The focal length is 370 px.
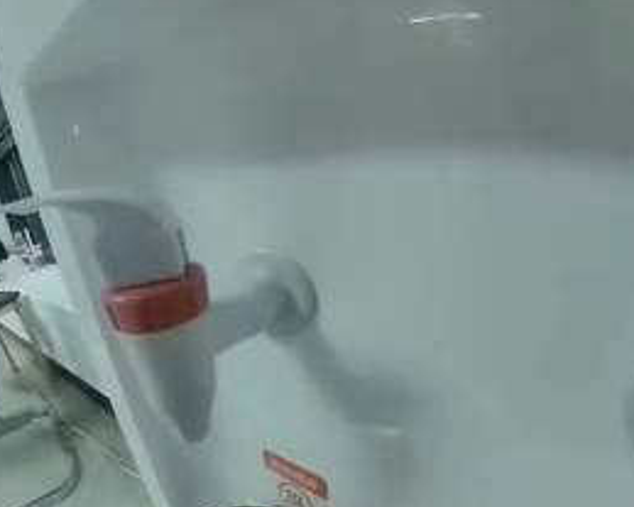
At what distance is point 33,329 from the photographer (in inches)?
46.70

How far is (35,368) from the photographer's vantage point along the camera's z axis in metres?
1.28

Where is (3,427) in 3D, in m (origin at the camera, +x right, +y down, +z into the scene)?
(-1.100, 0.562, 0.892)

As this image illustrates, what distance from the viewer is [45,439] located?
89.2 cm

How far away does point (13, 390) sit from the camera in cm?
113.7

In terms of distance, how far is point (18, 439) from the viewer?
877 millimetres

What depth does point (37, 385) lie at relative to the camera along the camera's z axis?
1168mm

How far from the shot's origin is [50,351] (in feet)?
4.10

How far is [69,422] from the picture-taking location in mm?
994

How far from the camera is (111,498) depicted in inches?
27.67
